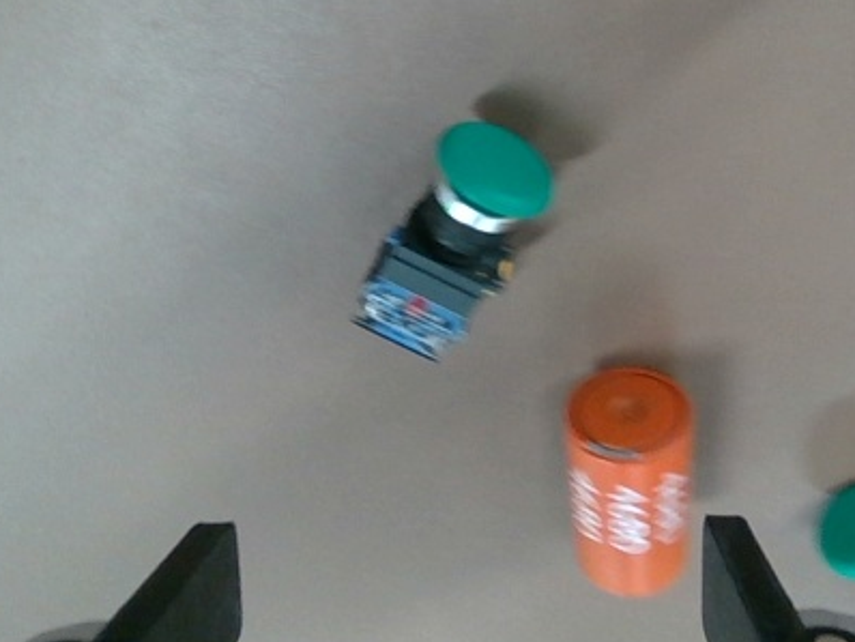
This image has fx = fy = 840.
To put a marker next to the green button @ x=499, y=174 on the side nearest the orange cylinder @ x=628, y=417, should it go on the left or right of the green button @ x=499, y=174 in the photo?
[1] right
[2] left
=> [1]
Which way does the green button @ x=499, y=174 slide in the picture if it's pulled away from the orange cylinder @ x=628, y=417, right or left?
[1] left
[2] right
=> [1]
